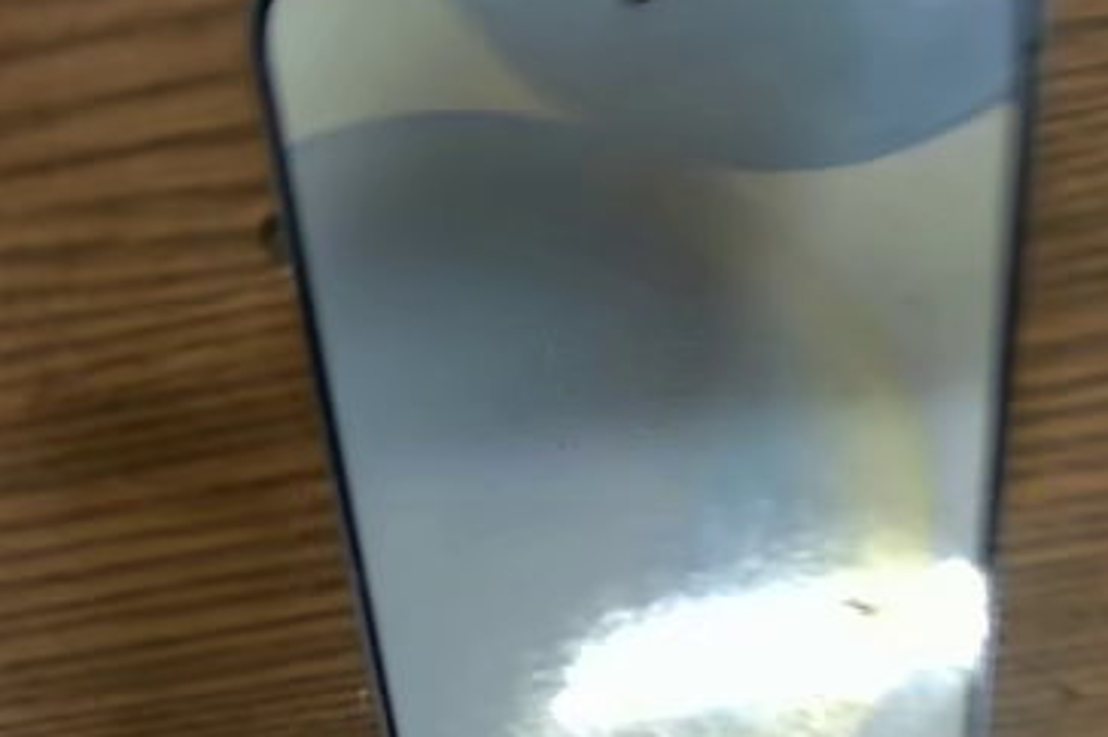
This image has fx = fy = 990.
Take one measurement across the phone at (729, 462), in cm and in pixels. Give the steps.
Physical span ~ 8.0 cm
Opposite edges: (333, 462), (996, 462)
Span in the image = 996 - 333 = 663 px
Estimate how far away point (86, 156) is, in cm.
10.3
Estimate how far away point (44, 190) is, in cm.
10.4
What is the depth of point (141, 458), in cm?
11.6
